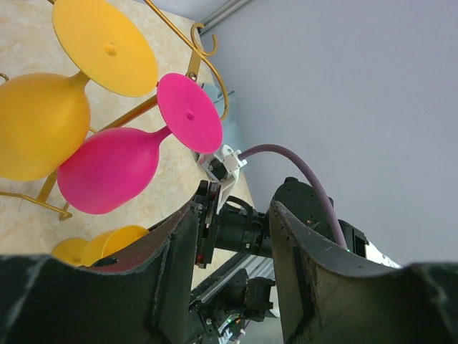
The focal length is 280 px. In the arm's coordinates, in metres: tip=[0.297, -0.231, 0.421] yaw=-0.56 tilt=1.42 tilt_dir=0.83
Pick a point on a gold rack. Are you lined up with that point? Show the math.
Gold rack: at (199, 55)
Going straight down, the gripper lands at: (16, 268)
Gap right in the picture: about 0.022 m
Gap up in the picture: about 0.186 m
Picture right, in the arm's axes = (cos(yaw), sin(yaw)) = (cos(-0.56), sin(-0.56)) = (0.847, -0.531)
Picture up, in the arm's axes = (-sin(yaw), cos(yaw)) = (0.531, 0.847)
Move = gap right * picture right + gap up * picture up = 0.022 * (0.847, -0.531) + 0.186 * (0.531, 0.847) = (0.117, 0.146) m
New position = tip + move = (0.297, -0.231) + (0.117, 0.146) = (0.414, -0.085) m
Length of the move = sqrt(0.117^2 + 0.146^2) = 0.187 m
Lined up (within 0.02 m)? 0.187 >= 0.02, so no
